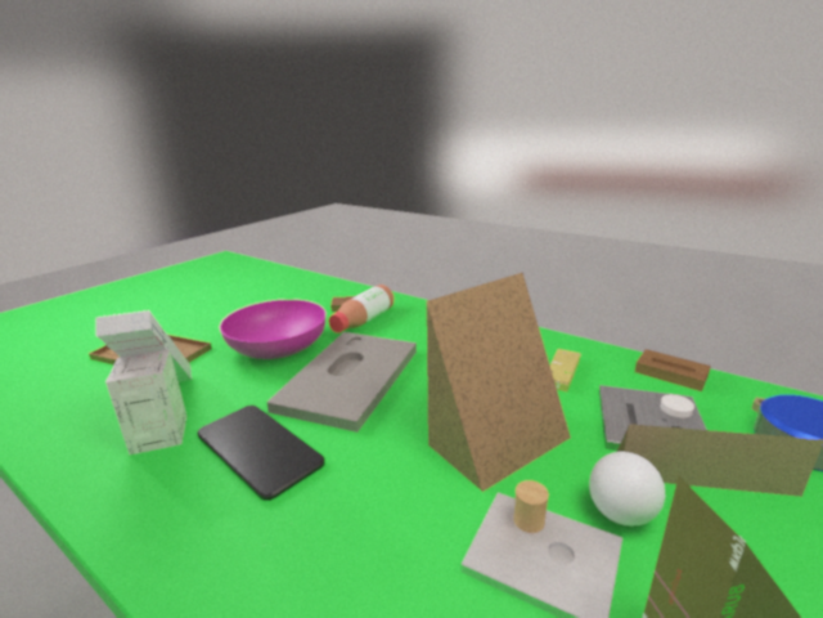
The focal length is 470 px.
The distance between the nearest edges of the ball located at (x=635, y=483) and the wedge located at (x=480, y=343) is 6.4 centimetres.
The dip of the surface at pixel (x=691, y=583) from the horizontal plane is 90°.
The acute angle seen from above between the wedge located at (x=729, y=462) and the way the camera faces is 80°.
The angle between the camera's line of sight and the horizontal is 23°.
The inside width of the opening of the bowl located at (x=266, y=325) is 14.2 centimetres.
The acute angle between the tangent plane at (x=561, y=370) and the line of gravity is 90°.
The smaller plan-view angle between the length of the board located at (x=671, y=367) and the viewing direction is 51°.
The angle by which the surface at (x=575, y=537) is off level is 0°.
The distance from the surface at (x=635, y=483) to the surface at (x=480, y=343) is 17.1 centimetres.
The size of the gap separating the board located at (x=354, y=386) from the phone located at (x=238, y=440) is 0.5 centimetres.
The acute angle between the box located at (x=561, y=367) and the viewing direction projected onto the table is 28°.
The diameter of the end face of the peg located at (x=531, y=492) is 2.5 centimetres.
